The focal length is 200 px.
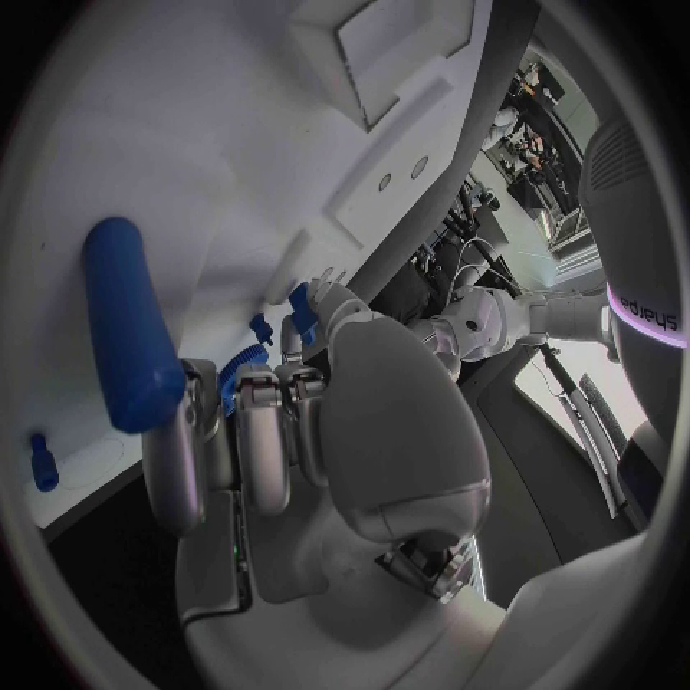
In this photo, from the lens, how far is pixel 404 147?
99 mm

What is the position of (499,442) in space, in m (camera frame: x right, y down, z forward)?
(1.674, 0.821, 1.512)

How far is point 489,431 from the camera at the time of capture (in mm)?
1702

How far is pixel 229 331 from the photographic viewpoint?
0.123 metres

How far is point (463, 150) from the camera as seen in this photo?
0.208m

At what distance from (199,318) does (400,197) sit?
0.607 feet

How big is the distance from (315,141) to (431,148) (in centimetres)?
12.4

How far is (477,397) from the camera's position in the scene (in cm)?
219.3

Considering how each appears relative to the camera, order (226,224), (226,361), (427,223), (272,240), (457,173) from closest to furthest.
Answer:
1. (226,224)
2. (272,240)
3. (226,361)
4. (457,173)
5. (427,223)

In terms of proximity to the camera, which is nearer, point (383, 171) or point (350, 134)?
point (350, 134)

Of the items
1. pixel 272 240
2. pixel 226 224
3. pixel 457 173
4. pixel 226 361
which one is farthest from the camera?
pixel 457 173

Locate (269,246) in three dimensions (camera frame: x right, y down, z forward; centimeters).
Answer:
(-3.9, -4.3, 9.8)

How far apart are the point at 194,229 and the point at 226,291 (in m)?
0.051

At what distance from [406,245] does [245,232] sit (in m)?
0.435

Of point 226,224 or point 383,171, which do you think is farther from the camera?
point 383,171

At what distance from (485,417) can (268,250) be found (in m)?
2.650

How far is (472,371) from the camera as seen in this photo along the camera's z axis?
8.514 feet

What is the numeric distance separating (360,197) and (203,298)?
0.107 metres

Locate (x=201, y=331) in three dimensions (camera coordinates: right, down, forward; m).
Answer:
(-0.080, -0.006, 0.096)

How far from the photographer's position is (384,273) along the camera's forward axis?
0.506 meters

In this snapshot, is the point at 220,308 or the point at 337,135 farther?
the point at 220,308

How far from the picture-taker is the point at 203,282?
0.076m

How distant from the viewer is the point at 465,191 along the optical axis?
0.574 metres
